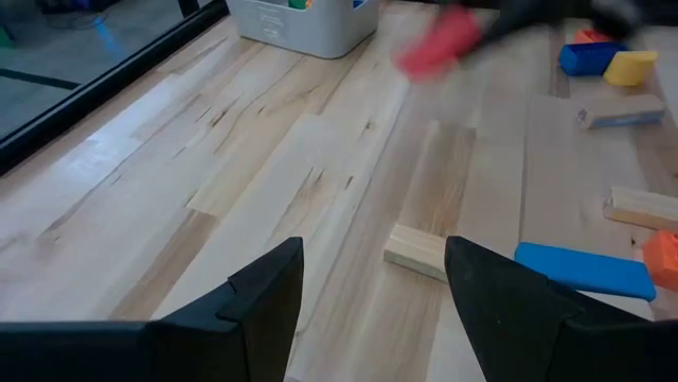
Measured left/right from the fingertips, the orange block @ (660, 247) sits 196 mm right.
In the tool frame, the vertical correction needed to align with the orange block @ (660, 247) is 53 mm down.
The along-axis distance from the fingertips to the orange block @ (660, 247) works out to 99 mm.
